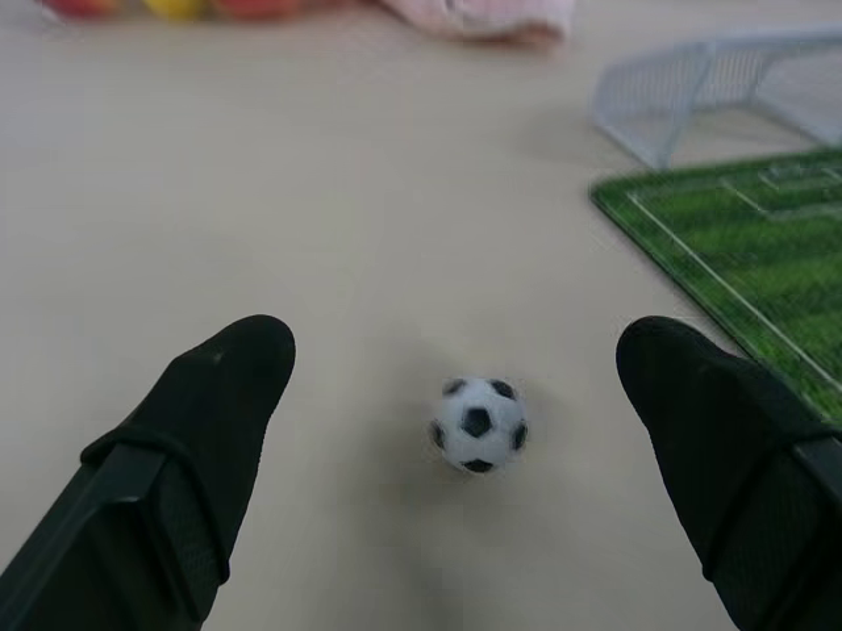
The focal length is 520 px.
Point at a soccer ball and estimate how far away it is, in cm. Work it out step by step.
Location: (478, 430)
Opposite edges: (430, 425), (525, 425)
Size in the image = 525 − 430 = 95 px
True size ≈ 2.0 cm
Distance = focal length × true size / size in the image = 520 × 2.0 / 95 = 10.9 cm
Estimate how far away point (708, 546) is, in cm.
7.4
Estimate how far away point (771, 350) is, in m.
0.148
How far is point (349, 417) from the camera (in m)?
0.126
